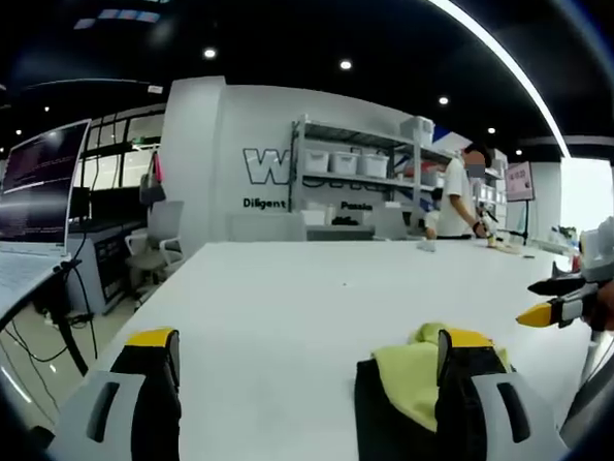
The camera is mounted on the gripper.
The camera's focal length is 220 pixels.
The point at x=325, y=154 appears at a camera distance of 225.3 centimetres.
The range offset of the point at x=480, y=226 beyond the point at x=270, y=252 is 32.6 centimetres.
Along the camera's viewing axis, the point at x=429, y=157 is 285.8 centimetres out.
